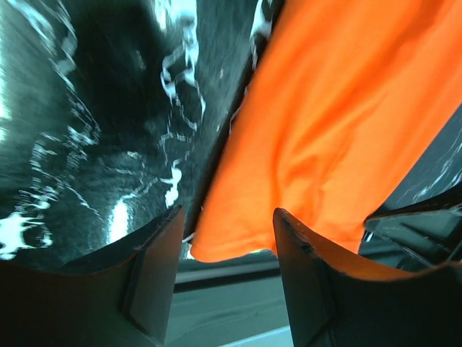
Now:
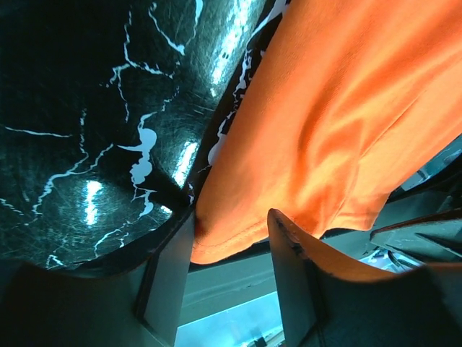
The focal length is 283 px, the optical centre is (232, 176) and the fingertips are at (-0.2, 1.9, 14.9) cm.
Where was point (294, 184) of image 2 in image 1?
[273, 203]
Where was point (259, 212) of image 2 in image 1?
[249, 226]
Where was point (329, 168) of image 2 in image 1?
[298, 190]
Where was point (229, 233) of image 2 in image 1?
[225, 237]
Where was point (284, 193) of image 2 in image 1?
[266, 210]
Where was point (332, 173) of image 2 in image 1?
[301, 195]
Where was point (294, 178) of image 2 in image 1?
[272, 198]
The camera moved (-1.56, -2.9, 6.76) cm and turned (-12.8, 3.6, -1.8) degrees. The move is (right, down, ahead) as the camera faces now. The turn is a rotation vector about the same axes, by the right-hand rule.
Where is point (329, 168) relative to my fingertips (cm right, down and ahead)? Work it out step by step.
In image 1: (298, 190)
Lens distortion: small
With the camera's turn undone = (298, 190) rotated by (12.8, -3.6, 1.8) degrees = (281, 128)
Disparity in x = 281 - 329 = -48 px
Pixels from centre = 281 - 232 = 49 px
Depth = (focal length * move right - pixels from centre * move ahead) / disparity = (283 * (-1.56) - 49 * 6.76) / (-48) = (-441.48 - 331.24) / (-48) = -772.72 / (-48) = 16.1 cm
Right of the camera = (x - centre x) * depth / focal length = (329 - 232) * 16.1 / 283 = 5.5 cm
Down from the camera = (y - centre y) * depth / focal length = (168 - 176) * 16.1 / 283 = -0.5 cm
Offset = (right, down, depth) - fingertips = (5.5, -0.5, 16.1) - (-0.2, 1.9, 14.9) = (5.7, -2.4, 1.2) cm
Between the fingers? no
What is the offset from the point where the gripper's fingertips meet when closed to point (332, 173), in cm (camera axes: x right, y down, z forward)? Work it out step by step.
In image 1: (301, 195)
Lens distortion: small
With the camera's turn undone = (301, 195) rotated by (12.8, -3.6, 1.8) degrees = (283, 133)
Disparity in x = 283 - 332 = -49 px
Pixels from centre = 283 - 232 = 51 px
Depth = (focal length * move right - pixels from centre * move ahead) / disparity = (283 * (-1.56) - 51 * 6.76) / (-49) = (-441.48 - 344.76) / (-49) = -786.24 / (-49) = 16.0 cm
Right of the camera = (x - centre x) * depth / focal length = (332 - 232) * 16.0 / 283 = 5.7 cm
Down from the camera = (y - centre y) * depth / focal length = (173 - 176) * 16.0 / 283 = -0.2 cm
Offset = (right, down, depth) - fingertips = (5.7, -0.2, 16.0) - (-0.2, 1.9, 14.9) = (5.9, -2.1, 1.1) cm
Between the fingers? no
